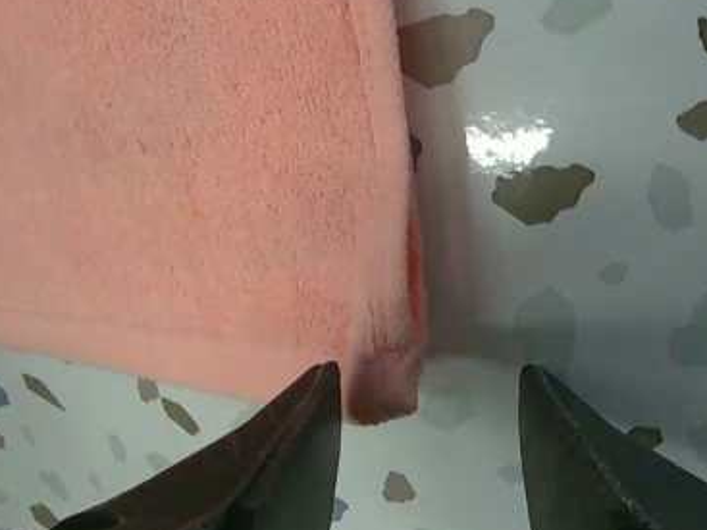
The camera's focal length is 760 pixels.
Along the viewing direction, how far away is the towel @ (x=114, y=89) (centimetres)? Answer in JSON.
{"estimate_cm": 16.8}

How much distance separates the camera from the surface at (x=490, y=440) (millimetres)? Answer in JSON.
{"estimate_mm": 163}

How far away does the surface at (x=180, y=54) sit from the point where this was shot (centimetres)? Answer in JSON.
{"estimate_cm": 15.5}

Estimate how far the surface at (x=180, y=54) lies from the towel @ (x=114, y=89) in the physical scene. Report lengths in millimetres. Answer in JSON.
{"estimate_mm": 21}

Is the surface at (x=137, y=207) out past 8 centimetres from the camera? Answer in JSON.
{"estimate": true}

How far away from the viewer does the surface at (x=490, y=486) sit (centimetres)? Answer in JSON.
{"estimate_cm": 16.8}

